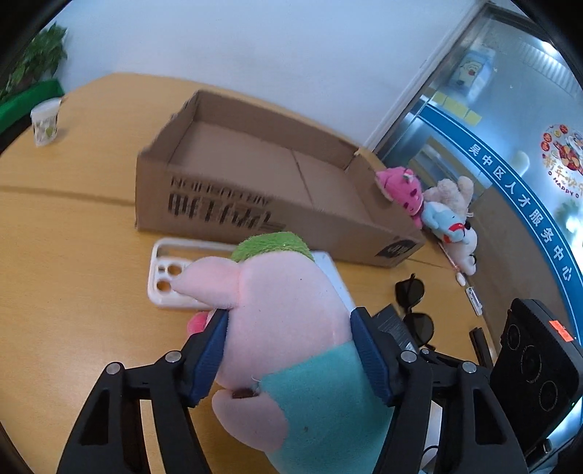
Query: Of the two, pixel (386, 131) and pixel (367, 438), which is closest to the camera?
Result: The nearer one is pixel (367, 438).
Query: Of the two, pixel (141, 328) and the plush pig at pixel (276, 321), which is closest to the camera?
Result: The nearer one is the plush pig at pixel (276, 321).
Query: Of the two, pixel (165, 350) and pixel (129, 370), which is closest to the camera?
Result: The nearer one is pixel (129, 370).
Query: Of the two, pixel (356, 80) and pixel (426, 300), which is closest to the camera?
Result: The nearer one is pixel (426, 300).
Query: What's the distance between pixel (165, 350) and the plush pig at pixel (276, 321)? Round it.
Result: Straight line: 12 cm.
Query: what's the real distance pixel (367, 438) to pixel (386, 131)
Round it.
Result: Around 128 cm, point to point.
